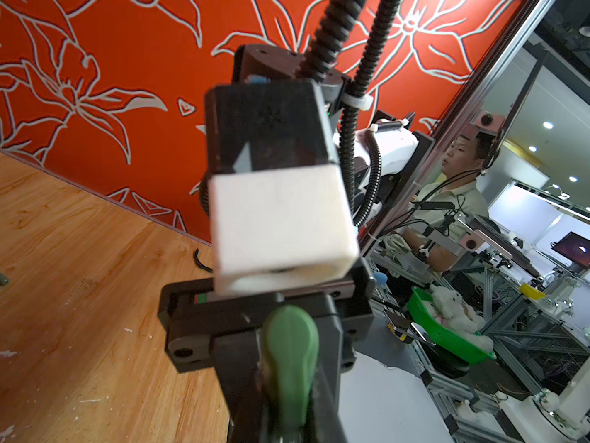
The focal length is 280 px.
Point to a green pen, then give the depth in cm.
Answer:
(290,358), 6.8 cm

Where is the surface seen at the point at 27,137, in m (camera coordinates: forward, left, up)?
(0.631, 0.642, 0.188)

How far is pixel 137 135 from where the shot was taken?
25.74 inches

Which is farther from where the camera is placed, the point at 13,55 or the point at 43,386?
the point at 13,55

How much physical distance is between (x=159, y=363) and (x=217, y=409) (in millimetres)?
106

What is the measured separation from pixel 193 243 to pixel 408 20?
0.667 m

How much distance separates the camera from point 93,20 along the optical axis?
0.554 m

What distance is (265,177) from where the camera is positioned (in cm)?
6.7

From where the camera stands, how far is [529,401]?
769 mm

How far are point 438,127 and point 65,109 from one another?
884mm

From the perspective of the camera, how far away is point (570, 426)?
709 millimetres

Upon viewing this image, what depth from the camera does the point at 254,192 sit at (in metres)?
0.066

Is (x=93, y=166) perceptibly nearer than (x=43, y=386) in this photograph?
No

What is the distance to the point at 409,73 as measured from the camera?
2.133 feet

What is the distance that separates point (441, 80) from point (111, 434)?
84.1 cm

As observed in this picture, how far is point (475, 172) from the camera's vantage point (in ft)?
2.316

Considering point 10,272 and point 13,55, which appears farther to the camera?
point 13,55

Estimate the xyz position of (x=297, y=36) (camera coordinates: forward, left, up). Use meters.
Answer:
(0.601, -0.005, 0.373)
